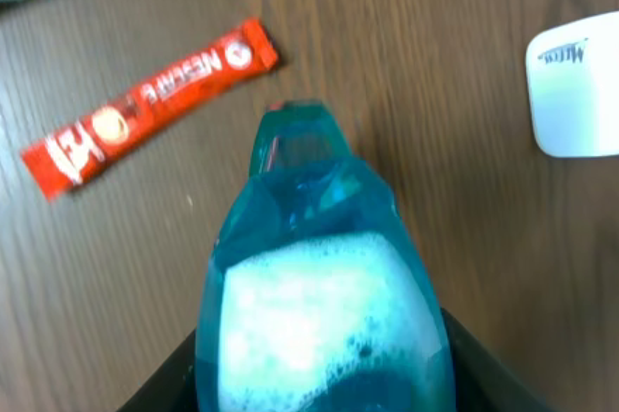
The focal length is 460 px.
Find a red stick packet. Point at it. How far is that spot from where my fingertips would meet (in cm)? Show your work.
Where the fingertips would meet: at (315, 353), depth ≈ 9.5 cm
Red stick packet: at (72, 155), depth ≈ 24.8 cm
Ahead = object depth - fingertip depth = 24.8 - 9.5 = 15.3 cm
Right of the fingertips ≈ -13.3 cm
Down from the fingertips ≈ -5.2 cm
Total distance = sqrt(ahead^2 + right^2 + down^2) = sqrt(15.3^2 + (-13.3)^2 + (-5.2)^2) = 20.9 cm
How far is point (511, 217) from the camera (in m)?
0.332
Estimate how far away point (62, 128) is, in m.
0.256
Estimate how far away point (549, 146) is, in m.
0.316
